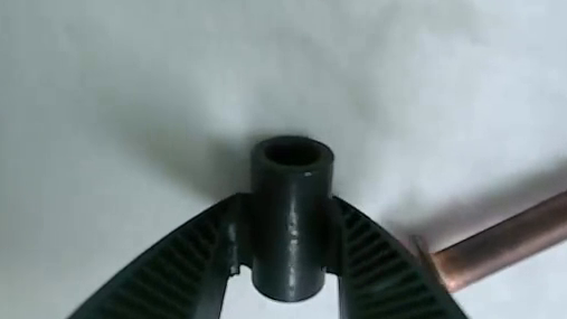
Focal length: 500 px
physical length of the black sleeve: 4.0 centimetres
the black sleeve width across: 1.7 centimetres
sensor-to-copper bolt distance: 10.8 centimetres
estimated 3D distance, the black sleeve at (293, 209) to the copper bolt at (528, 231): 5.0 centimetres
